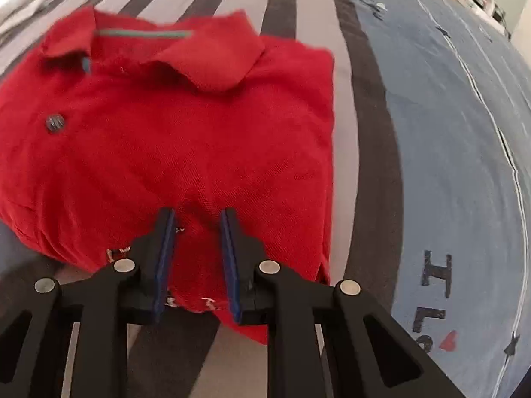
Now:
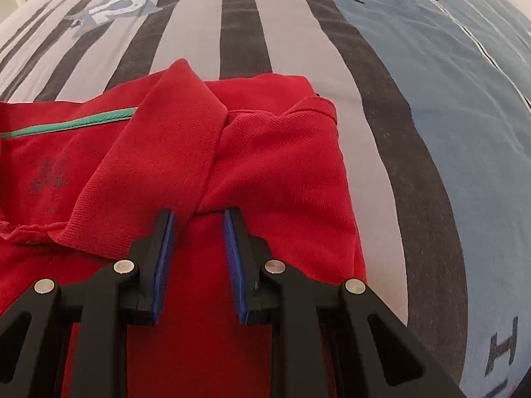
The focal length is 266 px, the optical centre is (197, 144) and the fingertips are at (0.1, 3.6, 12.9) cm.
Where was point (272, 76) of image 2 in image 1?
[296, 42]
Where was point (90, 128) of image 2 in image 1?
[165, 38]
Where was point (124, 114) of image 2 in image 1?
[192, 33]
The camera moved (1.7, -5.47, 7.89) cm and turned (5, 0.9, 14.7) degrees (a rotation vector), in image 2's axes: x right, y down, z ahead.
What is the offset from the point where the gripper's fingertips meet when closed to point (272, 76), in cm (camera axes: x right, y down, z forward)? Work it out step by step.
Match in image 1: (296, 42)
Lens distortion: too large to triangulate
Depth: about 16.8 cm
Right of the camera: about 5.0 cm
Down from the camera: about -4.5 cm
Offset = (right, down, depth) - fingertips = (5.0, -4.5, 16.8) - (0.1, 3.6, 12.9) = (4.9, -8.1, 3.9) cm
Would closing now pinch that exact spot? no
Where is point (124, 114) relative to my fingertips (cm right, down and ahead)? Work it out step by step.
Match in image 1: (192, 33)
Lens distortion: too large to triangulate
Depth: about 16.0 cm
Right of the camera = (x - centre x) * depth / focal length = (124 - 197) * 16.0 / 266 = -4.4 cm
Down from the camera = (y - centre y) * depth / focal length = (114 - 144) * 16.0 / 266 = -1.8 cm
Offset = (right, down, depth) - fingertips = (-4.4, -1.8, 16.0) - (0.1, 3.6, 12.9) = (-4.5, -5.4, 3.1) cm
Would closing now pinch that exact spot? no
